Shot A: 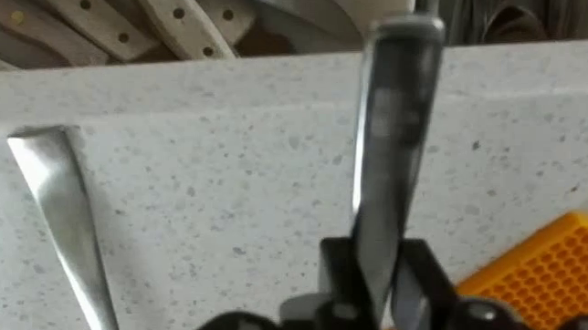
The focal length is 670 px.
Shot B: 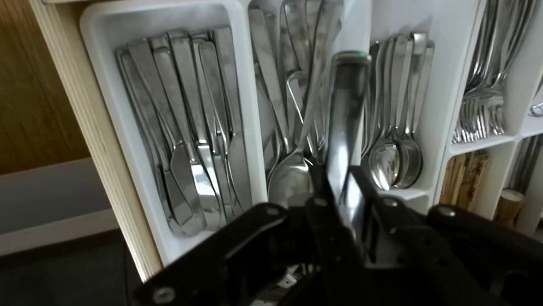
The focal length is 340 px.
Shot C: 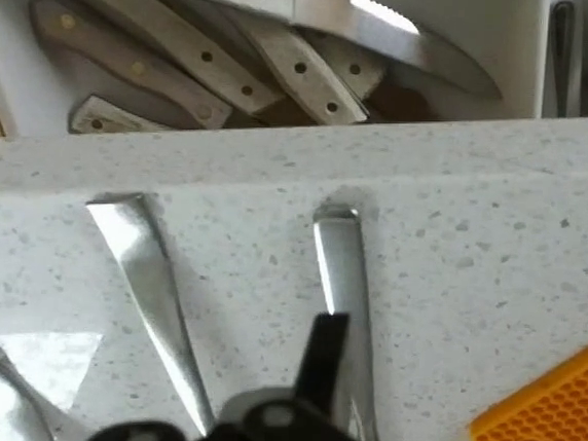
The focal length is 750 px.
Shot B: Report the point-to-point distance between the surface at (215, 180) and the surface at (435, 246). About 11.7 inches.
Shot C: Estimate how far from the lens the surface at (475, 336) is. About 10.4 inches.
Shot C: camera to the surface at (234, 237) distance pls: About 9.8 inches.
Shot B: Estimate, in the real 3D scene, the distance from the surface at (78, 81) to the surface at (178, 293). About 7.3 inches.
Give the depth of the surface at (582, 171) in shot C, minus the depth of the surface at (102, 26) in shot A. -4.2 inches.
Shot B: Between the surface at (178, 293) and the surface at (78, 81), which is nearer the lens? The surface at (178, 293).
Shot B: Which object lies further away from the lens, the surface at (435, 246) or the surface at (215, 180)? The surface at (215, 180).
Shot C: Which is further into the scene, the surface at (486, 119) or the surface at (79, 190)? The surface at (486, 119).
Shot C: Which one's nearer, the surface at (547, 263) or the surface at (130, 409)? The surface at (547, 263).
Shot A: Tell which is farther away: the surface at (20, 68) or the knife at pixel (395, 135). The surface at (20, 68).
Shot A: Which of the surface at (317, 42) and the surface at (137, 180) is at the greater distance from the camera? The surface at (317, 42).
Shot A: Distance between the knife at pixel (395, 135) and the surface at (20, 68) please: About 10.1 inches.
